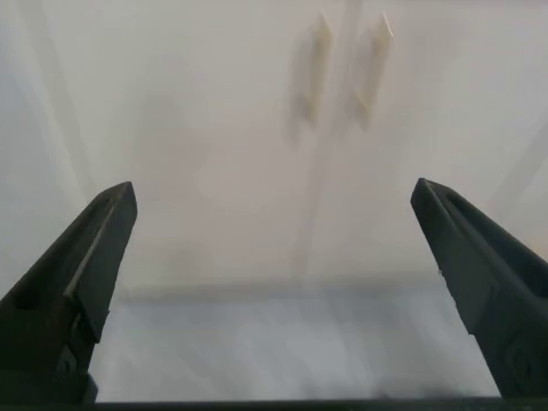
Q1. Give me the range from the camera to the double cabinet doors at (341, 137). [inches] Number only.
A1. 25.0

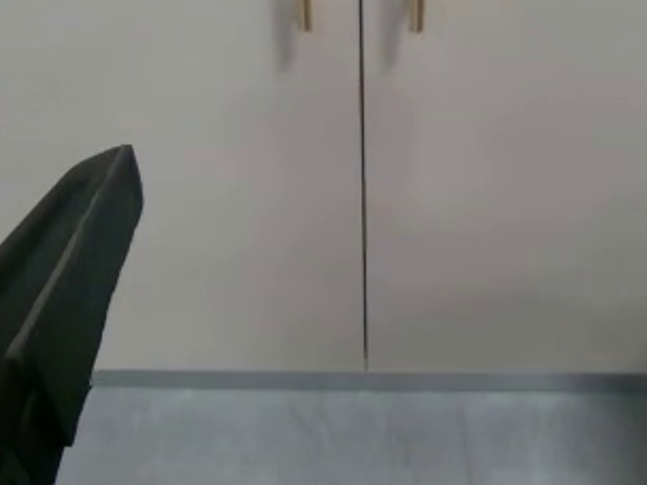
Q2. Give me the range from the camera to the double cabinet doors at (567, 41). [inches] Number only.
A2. 20.5

